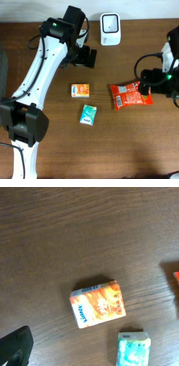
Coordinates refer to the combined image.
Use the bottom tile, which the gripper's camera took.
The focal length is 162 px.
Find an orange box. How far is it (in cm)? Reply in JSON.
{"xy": [98, 305], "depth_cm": 24.0}
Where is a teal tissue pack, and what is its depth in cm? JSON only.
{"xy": [133, 348], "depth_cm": 26.4}
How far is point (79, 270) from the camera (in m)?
0.25
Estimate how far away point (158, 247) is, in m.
0.26
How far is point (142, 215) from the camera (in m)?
0.24
